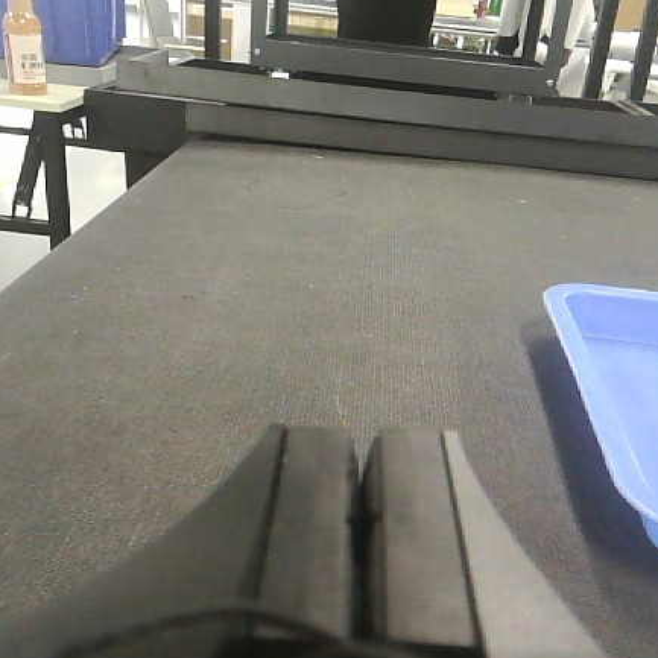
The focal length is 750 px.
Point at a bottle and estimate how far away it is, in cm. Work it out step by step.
Location: (25, 43)
Edges: (5, 43), (43, 40)
Size in pixels = √((43 − 5)² + (43 − 40)²) = 38 px
Physical size ≈ 5.1 cm
Distance = focal length × physical size ÷ size in pixels = 750 × 5.1 ÷ 38 = 100.7 cm
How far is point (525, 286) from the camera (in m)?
0.603
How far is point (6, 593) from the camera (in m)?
0.273
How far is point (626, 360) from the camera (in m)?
0.488
